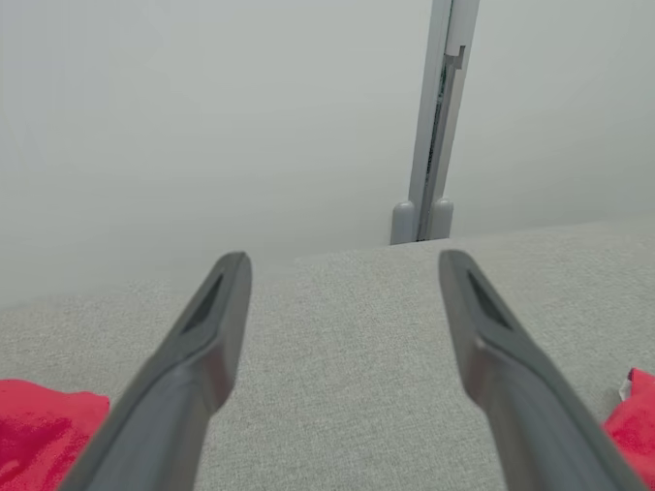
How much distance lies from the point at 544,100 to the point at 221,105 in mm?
516

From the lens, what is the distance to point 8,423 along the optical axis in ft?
0.853

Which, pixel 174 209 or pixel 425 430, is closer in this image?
pixel 425 430

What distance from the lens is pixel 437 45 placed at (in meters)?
0.676

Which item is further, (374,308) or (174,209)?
(174,209)

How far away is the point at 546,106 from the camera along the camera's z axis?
764mm

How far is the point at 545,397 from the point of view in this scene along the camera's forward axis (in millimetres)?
66

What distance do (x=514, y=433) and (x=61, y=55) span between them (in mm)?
679

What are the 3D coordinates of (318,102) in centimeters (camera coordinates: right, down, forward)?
(-1.3, -20.9, 68.6)

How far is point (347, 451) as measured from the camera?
29.8 cm

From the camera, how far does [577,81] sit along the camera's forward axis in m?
0.748

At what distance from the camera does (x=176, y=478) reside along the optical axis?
0.070 metres

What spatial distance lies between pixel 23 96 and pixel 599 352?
0.698 meters

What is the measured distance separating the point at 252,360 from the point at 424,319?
14.5 centimetres

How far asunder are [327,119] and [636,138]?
23.22 inches

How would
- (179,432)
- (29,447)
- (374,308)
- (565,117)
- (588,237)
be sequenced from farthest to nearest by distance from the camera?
(565,117), (588,237), (374,308), (29,447), (179,432)

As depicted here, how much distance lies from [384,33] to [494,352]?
0.657m

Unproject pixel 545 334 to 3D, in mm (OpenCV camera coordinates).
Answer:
(178, 73, 378)

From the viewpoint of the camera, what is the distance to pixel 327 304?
42.1 cm

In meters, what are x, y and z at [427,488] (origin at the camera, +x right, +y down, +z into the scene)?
(0.059, 0.142, 0.276)

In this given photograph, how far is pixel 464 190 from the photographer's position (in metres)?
0.831

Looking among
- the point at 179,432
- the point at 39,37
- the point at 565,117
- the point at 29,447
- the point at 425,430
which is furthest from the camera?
the point at 565,117

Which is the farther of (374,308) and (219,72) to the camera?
(219,72)
